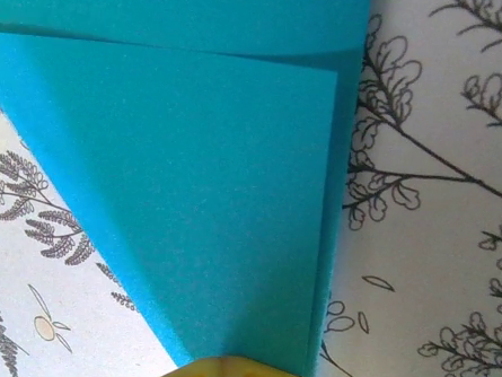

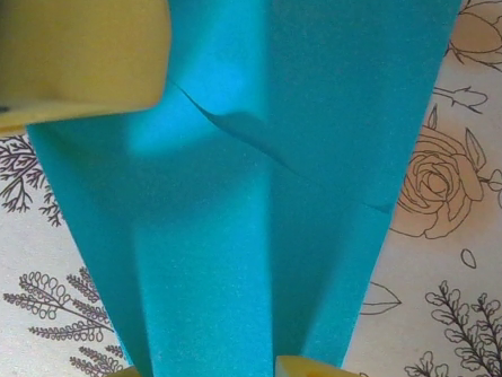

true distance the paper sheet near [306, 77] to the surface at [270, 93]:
9 millimetres.
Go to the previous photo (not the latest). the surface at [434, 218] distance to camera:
65 millimetres.
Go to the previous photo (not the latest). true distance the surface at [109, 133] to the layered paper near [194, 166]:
21 millimetres.
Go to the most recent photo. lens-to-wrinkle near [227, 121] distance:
100 millimetres.
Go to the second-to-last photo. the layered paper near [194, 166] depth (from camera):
80 millimetres.
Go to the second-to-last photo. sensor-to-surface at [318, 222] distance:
72 millimetres.
